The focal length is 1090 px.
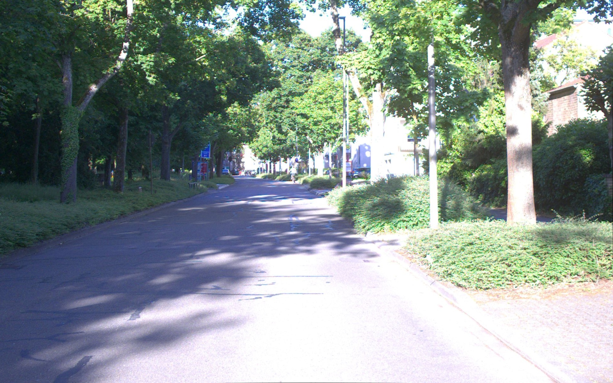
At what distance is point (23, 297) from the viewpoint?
1372cm

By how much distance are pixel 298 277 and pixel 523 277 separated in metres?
3.87

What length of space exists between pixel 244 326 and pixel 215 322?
17.8 inches

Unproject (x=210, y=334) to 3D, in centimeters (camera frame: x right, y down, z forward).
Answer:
(-89, 139, 1042)

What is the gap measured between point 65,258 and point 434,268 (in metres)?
7.55

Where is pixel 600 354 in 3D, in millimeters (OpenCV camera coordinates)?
(2411, 1347, 8917)

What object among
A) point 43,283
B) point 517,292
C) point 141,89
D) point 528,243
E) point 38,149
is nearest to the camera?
point 517,292

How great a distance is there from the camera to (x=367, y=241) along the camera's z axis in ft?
76.3

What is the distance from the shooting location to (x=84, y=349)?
9694 millimetres

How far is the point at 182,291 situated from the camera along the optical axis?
14.1 m

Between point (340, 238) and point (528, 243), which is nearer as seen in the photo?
point (528, 243)

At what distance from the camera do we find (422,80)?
93.5 feet

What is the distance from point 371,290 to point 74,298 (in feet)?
12.3

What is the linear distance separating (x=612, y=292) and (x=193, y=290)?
17.0 feet

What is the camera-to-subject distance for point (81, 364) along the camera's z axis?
354 inches

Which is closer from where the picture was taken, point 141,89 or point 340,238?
point 340,238

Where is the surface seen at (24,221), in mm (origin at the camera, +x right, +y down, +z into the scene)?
(-5433, 652, 21237)

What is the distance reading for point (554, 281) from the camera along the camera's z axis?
12.9 meters

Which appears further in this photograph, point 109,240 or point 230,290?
point 109,240

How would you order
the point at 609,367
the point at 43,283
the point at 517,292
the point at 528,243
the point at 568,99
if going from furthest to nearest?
the point at 568,99, the point at 43,283, the point at 528,243, the point at 517,292, the point at 609,367

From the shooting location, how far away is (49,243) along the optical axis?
22.9 meters

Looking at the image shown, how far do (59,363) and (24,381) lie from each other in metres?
0.79

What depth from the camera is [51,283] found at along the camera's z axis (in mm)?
15366
